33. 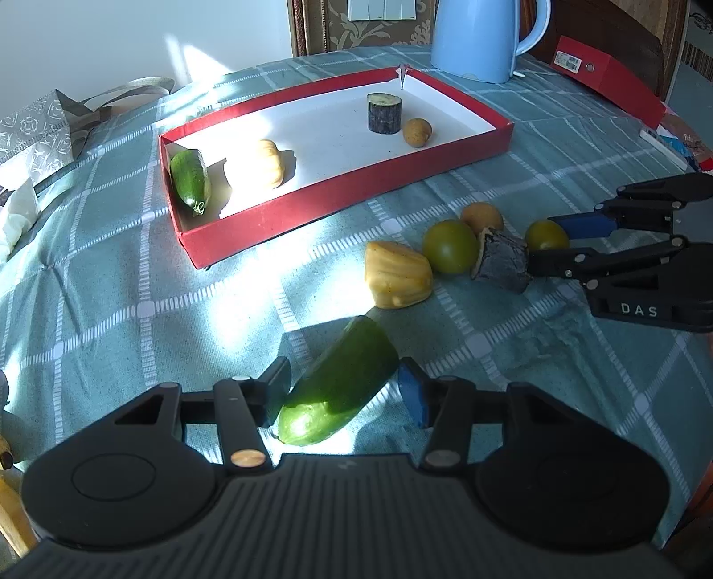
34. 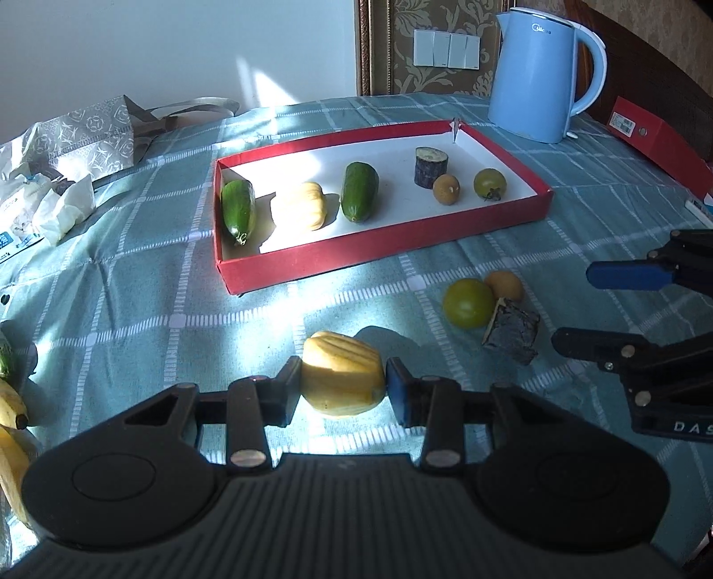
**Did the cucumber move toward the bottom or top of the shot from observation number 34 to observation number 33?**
bottom

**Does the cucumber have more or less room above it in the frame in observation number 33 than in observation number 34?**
more

